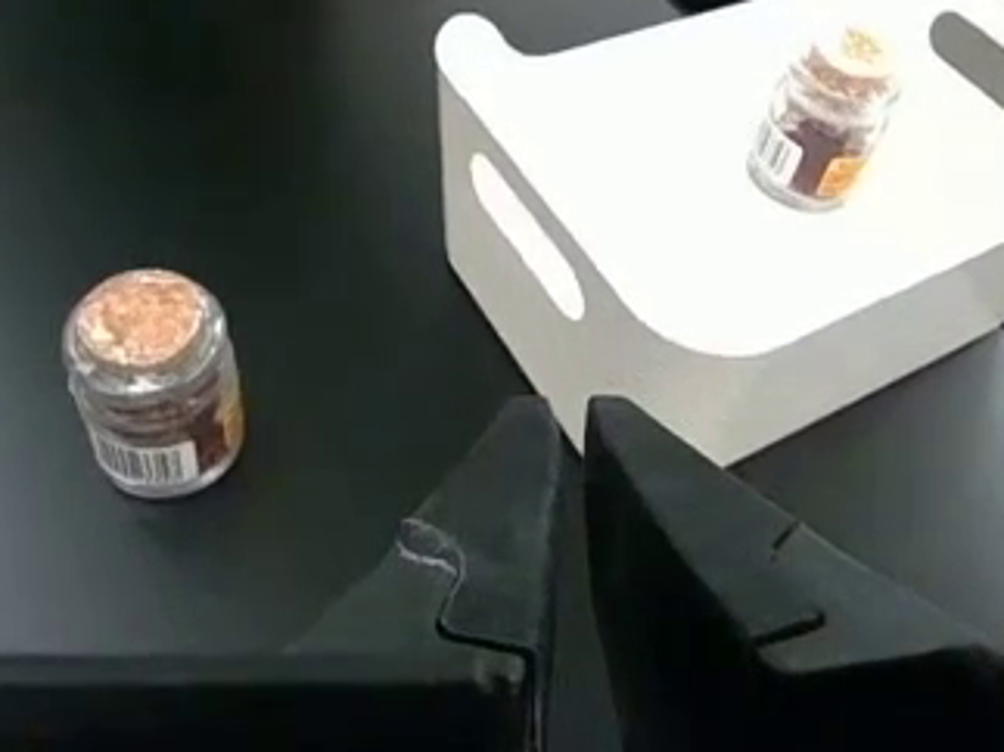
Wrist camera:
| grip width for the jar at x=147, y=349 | 3.8 cm |
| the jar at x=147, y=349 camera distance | 24.0 cm |
